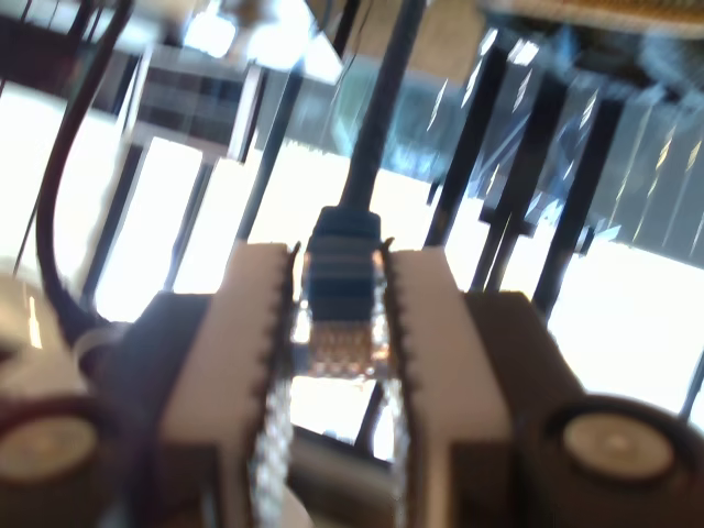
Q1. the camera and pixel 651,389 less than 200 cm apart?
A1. No.

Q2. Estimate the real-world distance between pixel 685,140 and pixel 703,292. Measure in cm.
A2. About 54.2 cm apart.

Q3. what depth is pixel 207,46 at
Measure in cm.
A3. 219.6 cm from the camera.

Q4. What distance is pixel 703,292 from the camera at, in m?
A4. About 2.387 m.

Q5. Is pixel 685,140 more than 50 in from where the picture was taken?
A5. Yes.

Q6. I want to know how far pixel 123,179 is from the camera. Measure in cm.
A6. Roughly 239.5 cm.

